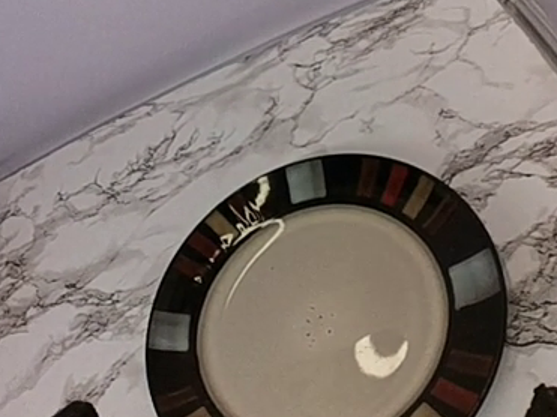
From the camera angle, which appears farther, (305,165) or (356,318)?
(305,165)

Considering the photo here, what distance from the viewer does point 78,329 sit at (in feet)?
1.300

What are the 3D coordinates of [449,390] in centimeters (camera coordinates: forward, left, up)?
(24.3, -8.6, -9.4)

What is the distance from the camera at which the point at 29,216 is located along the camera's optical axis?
0.510 metres

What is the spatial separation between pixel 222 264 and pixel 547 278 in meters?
0.208

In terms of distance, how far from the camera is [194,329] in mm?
331

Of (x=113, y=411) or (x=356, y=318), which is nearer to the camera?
(x=356, y=318)

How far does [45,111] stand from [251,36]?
0.248 m

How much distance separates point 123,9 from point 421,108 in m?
0.296

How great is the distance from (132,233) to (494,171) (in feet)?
0.951

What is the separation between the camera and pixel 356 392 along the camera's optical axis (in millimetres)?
272

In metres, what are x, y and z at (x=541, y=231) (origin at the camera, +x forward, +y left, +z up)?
(0.284, -0.158, -0.016)

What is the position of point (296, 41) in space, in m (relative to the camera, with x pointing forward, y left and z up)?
(0.475, -0.017, 0.159)

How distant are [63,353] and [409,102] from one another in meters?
0.340

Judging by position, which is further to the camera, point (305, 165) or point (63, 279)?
point (63, 279)

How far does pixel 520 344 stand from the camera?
0.257m

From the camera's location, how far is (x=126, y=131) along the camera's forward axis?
510mm

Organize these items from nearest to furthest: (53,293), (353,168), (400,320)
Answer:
1. (400,320)
2. (353,168)
3. (53,293)

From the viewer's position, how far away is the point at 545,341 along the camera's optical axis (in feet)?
0.825

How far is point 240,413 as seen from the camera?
0.291 metres

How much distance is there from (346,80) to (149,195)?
19.6 centimetres

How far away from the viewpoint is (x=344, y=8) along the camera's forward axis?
1.556 feet

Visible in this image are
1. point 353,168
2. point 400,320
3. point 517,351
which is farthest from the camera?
point 353,168
